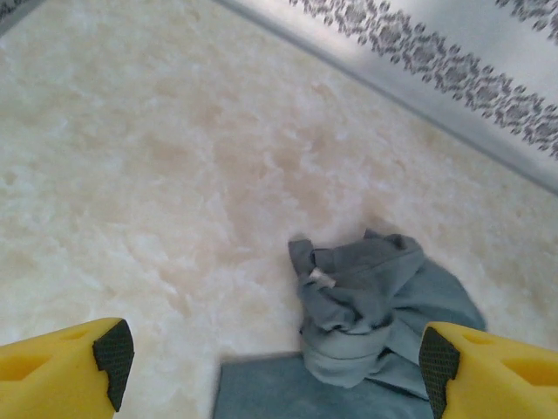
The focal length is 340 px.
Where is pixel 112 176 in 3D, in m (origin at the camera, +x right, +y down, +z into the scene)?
(-0.168, -0.037, 0.357)

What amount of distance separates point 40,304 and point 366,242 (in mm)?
322

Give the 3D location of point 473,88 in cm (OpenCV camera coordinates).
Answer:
(31.1, -19.2, 52.6)

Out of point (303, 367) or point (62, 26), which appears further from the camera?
point (62, 26)

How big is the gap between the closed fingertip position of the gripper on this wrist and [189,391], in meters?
0.256

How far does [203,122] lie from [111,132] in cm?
10.5

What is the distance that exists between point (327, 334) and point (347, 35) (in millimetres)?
439

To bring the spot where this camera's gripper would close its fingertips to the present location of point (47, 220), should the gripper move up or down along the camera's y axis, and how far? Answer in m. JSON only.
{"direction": "up", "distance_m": 0.027}

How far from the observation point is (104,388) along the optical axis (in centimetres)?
8.1

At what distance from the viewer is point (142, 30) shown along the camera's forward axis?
444 millimetres

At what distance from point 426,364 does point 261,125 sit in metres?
0.392

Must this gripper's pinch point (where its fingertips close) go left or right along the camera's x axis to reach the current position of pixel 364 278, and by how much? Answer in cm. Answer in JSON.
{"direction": "right", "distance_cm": 9.1}

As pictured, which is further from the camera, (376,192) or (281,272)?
(376,192)

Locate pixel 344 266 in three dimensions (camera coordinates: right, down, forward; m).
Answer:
(0.077, 0.058, 0.369)

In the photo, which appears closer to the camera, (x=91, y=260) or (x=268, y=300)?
(x=91, y=260)

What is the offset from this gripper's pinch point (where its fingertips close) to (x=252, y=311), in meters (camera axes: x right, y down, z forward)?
(-0.022, 0.066, 0.256)

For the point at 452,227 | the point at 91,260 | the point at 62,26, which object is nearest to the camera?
the point at 91,260

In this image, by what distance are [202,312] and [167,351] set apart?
0.046 m

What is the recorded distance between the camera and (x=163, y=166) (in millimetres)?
380

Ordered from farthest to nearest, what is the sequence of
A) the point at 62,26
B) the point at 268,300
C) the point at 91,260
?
1. the point at 62,26
2. the point at 268,300
3. the point at 91,260

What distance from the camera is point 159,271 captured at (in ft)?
1.102

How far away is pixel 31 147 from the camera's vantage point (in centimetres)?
34.1

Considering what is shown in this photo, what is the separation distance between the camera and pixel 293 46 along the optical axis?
0.526 meters

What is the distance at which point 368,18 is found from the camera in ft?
1.613

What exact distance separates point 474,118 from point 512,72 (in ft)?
0.295

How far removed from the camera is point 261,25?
1.731 ft

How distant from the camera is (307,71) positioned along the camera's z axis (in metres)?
0.515
